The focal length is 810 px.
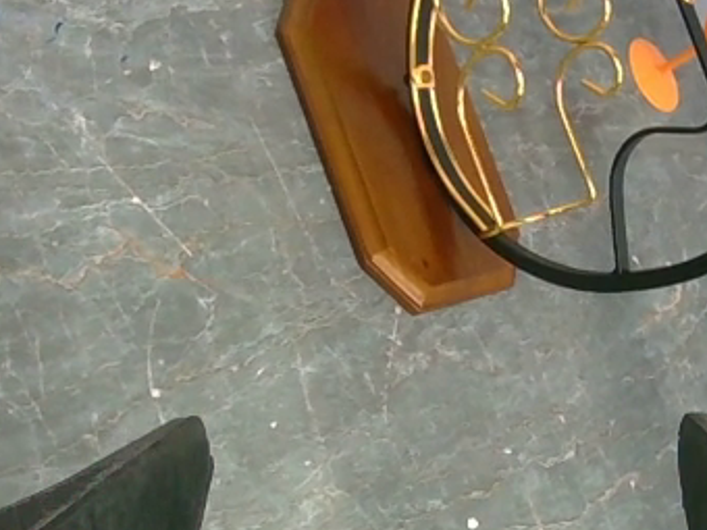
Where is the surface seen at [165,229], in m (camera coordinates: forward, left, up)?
(0.406, 0.089, 0.016)

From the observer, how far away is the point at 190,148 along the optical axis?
43.0 cm

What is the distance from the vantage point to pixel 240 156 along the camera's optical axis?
44.6 cm

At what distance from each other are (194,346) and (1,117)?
0.426ft

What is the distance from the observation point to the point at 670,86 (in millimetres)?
764

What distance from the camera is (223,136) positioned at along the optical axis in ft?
1.458

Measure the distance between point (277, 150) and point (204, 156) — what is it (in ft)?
0.149

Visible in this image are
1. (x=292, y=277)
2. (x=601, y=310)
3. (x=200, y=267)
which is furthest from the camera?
(x=601, y=310)

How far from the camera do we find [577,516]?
0.501 m

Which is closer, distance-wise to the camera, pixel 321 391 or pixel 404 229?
pixel 321 391

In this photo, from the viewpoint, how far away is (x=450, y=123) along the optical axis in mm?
535

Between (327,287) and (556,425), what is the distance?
186mm

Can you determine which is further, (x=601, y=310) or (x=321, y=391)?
(x=601, y=310)

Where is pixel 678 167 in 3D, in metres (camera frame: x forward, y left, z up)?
(0.726, -0.300, 0.091)

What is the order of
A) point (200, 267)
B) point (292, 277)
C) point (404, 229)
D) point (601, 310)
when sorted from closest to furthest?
point (200, 267), point (292, 277), point (404, 229), point (601, 310)

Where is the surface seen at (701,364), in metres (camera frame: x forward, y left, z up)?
(0.645, -0.290, -0.083)

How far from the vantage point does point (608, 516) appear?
517 millimetres

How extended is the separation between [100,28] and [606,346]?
0.385m

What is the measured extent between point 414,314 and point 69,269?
194 mm

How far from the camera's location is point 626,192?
661mm

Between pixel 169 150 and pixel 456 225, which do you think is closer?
pixel 169 150

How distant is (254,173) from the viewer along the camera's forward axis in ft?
1.469

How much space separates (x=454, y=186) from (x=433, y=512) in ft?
0.632
